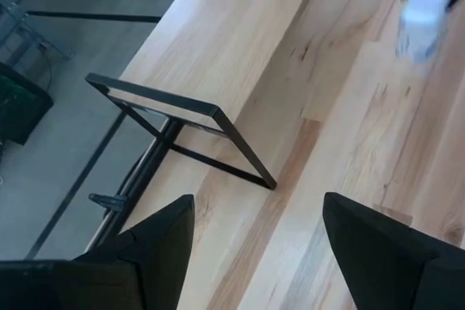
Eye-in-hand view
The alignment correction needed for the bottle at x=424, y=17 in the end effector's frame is 7 in to the right and 4 in up.
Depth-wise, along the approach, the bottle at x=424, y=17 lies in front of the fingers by 8 in.
